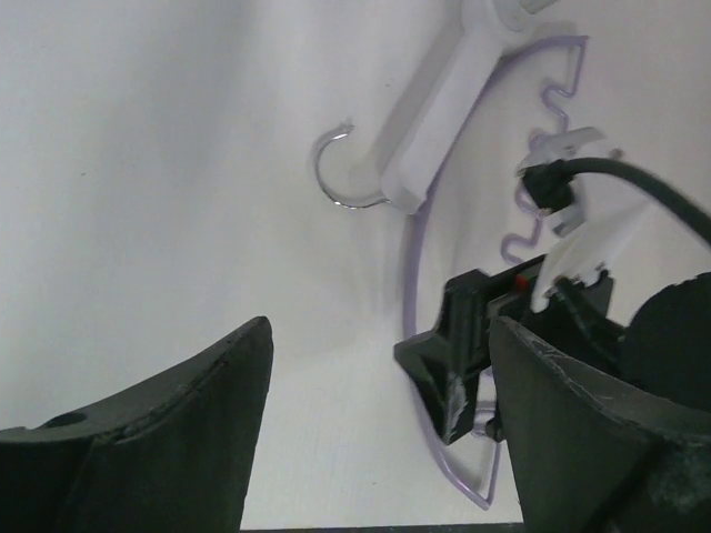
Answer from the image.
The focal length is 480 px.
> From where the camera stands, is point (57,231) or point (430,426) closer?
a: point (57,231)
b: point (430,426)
a
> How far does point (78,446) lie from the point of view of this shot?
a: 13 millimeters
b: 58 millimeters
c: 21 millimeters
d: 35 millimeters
b
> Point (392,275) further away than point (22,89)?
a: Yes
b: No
a
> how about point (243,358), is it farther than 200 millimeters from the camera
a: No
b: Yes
a
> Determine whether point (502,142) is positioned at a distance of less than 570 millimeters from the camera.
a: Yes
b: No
a
